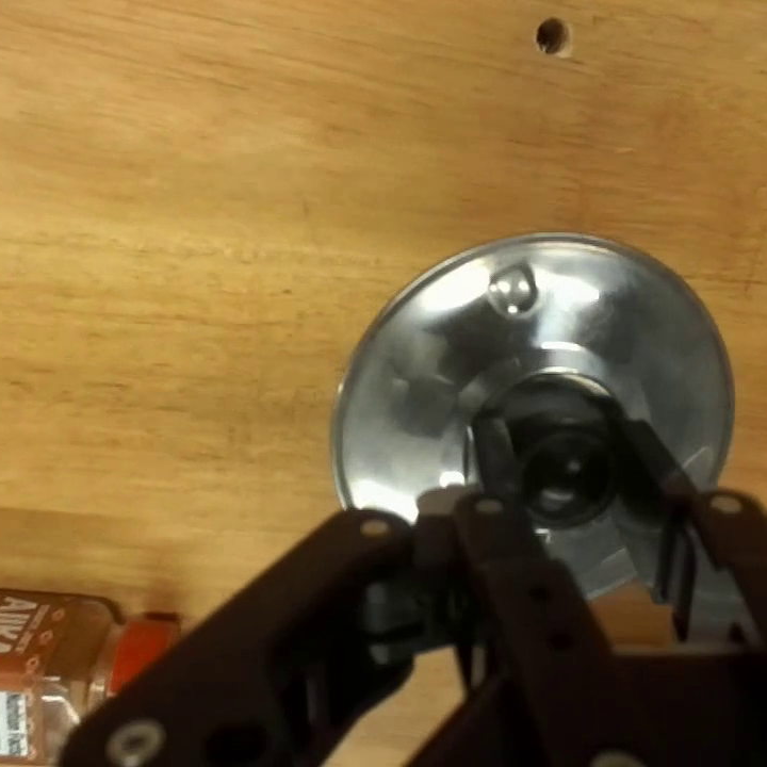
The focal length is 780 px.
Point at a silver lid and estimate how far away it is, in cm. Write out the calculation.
Pixel: (543, 305)
Opposite edges: (339, 393), (723, 348)
Span in pixels = √((723 − 339)² + (393 − 348)²) = 387 px
True span ≈ 8.8 cm
Distance from the camera = focal length × true span / span in pixels = 780 × 8.8 / 387 = 17.7 cm
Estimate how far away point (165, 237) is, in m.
0.24
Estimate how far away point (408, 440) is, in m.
0.17
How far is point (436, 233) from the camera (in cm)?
24.4
